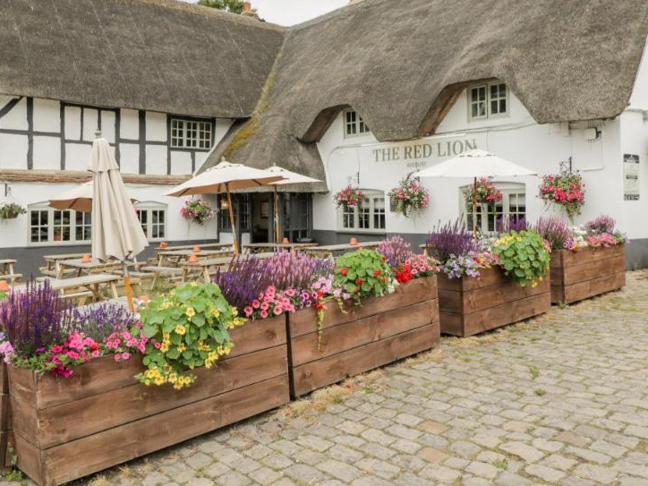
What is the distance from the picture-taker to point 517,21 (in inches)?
456

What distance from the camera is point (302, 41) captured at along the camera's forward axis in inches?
735

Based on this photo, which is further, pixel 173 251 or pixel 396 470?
pixel 173 251

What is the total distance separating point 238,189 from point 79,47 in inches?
231

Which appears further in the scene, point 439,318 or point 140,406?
point 439,318

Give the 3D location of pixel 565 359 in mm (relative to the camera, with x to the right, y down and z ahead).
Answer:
(2261, 1079, 5662)

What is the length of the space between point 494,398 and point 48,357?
3.20 metres

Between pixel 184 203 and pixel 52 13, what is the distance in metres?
5.89

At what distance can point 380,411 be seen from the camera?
14.6 ft

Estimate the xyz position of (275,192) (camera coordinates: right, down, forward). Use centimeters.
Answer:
(-126, -130, 1488)

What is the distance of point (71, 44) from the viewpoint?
13.9m

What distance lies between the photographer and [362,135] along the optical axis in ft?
47.0

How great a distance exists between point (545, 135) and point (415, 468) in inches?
360

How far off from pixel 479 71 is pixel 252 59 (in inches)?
353

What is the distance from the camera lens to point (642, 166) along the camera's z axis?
1095 centimetres

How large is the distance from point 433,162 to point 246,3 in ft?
49.1

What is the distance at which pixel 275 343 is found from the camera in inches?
174

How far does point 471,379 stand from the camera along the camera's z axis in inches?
201

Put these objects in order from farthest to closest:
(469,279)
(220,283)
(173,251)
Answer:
1. (173,251)
2. (469,279)
3. (220,283)

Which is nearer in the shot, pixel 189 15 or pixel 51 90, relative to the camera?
pixel 51 90

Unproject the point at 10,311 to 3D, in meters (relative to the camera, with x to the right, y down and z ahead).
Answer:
(-1.90, 0.41, 3.54)

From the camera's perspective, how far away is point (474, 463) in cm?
361

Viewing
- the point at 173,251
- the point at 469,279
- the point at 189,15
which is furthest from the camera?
the point at 189,15
